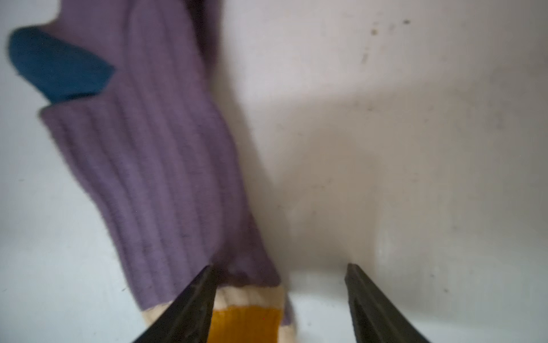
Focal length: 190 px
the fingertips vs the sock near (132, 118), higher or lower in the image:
lower
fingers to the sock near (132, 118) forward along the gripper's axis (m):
0.026
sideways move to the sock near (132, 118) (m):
0.066 left
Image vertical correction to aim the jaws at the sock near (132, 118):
up
